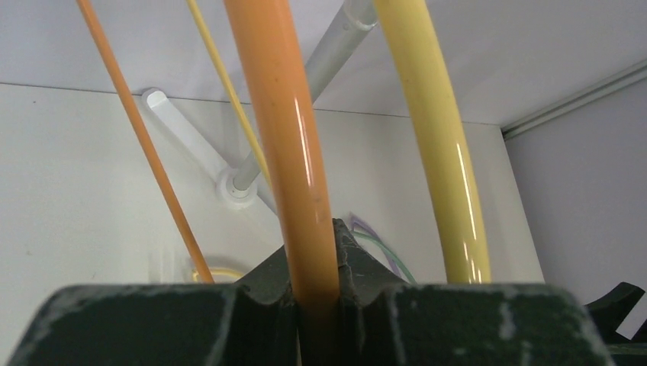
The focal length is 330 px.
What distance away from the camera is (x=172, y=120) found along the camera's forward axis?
18.54 inches

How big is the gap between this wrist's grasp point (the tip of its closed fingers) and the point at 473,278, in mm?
85

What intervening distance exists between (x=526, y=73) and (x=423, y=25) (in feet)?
2.140

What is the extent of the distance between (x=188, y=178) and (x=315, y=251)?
1.492 ft

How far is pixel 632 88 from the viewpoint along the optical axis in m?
0.645

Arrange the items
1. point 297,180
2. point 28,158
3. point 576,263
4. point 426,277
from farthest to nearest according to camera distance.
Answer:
point 576,263, point 426,277, point 28,158, point 297,180

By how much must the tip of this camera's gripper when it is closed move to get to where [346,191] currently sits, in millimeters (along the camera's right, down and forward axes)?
(39, -6, 436)

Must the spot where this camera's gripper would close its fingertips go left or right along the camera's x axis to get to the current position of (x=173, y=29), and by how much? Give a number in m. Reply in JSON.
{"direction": "left", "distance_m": 0.170}

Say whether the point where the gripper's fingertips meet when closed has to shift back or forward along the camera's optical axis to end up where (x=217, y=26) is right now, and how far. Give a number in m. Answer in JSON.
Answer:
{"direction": "forward", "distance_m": 0.221}

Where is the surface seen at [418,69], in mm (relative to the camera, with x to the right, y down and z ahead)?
(19, -23, 66)

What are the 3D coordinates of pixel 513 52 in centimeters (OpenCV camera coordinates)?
(30.0, -20.9, 51.8)

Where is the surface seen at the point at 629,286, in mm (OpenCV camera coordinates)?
(315, 106, 337)

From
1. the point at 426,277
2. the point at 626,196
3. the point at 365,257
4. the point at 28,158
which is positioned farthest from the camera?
the point at 626,196

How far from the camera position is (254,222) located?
49.4cm

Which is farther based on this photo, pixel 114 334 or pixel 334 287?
pixel 334 287

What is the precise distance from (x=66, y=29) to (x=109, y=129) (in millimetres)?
139

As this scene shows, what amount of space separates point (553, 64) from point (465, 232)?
665 millimetres

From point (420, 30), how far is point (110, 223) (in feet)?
1.544

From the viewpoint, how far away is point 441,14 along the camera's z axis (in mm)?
406

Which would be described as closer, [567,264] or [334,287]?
[334,287]

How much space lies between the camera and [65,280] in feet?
1.268

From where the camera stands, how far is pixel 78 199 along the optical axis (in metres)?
0.414

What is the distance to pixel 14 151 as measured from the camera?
0.399m

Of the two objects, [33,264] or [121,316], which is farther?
[33,264]

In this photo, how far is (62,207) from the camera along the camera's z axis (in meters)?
0.404

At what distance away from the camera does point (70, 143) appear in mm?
426

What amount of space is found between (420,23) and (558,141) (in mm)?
881
